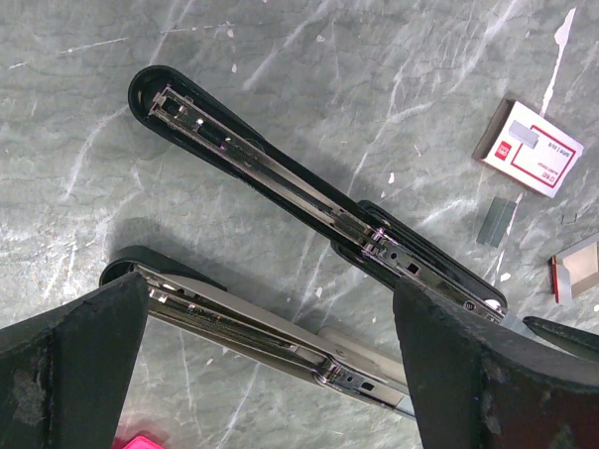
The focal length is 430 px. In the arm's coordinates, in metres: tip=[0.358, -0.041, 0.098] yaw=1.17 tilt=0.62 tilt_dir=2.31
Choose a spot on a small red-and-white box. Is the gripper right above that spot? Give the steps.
Small red-and-white box: at (525, 147)
Where the gripper would land: (227, 208)
Offset right in the image ≈ 0.182 m
Offset up in the image ≈ 0.029 m
Image right, in the arm's axes = (cos(yaw), sin(yaw)) = (cos(1.17), sin(1.17)) = (0.390, 0.921)
Image up, in the arm's axes = (-sin(yaw), cos(yaw)) = (-0.921, 0.390)
Move = offset right × image right + offset up × image up = 0.182 × (0.390, 0.921) + 0.029 × (-0.921, 0.390) = (0.044, 0.179) m
Goal = tip + move = (0.358, -0.041) + (0.044, 0.179) = (0.402, 0.138) m
Distance to move = √(0.044² + 0.179²) = 0.184 m
Lined up (within 0.02 m)? 0.184 ≥ 0.02, so no
